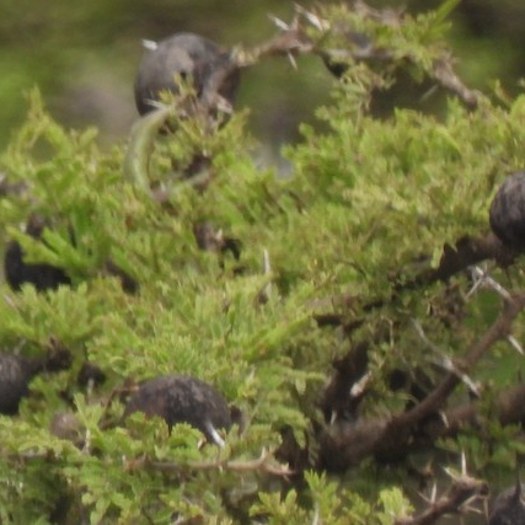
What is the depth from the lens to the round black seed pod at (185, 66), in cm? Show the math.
Edge pixels: (135, 75), (240, 75)
Real span across the line of sight ≈ 3.1 cm
Apparent span = 240 - 135 = 105 px
Focal length ≈ 33050 px
Distance = focal length × real span / apparent span = 33050 × 3.1 / 105 = 975.8 cm
